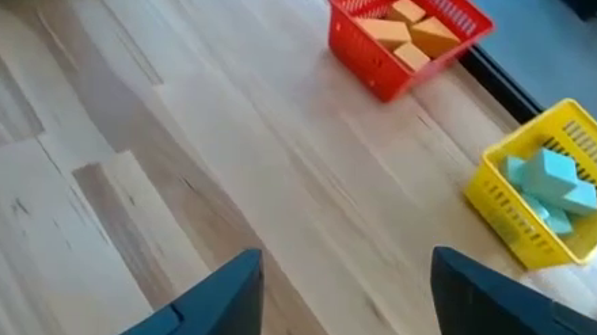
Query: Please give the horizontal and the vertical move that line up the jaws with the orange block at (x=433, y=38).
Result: Right by 116 mm; up by 44 mm
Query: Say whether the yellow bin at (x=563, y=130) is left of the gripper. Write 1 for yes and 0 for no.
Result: 0
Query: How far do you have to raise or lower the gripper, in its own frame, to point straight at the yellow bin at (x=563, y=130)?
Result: Down by 41 mm
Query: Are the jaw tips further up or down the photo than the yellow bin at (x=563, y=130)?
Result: Down
